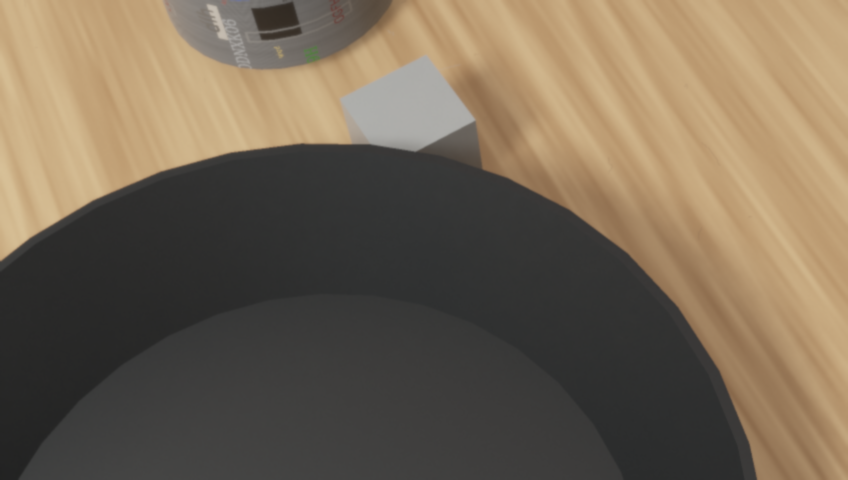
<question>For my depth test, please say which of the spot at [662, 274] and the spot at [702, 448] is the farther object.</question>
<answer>spot at [662, 274]</answer>
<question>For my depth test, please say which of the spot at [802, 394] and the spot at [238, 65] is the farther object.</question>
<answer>spot at [238, 65]</answer>
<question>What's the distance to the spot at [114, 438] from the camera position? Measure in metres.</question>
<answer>0.416</answer>
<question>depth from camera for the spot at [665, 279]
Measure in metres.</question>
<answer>0.427</answer>
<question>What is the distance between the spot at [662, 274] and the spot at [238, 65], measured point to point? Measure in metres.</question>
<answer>0.161</answer>
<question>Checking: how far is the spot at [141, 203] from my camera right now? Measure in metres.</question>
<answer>0.414</answer>
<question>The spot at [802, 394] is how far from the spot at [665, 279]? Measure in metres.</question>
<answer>0.053</answer>
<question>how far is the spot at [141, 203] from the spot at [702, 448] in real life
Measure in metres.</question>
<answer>0.174</answer>
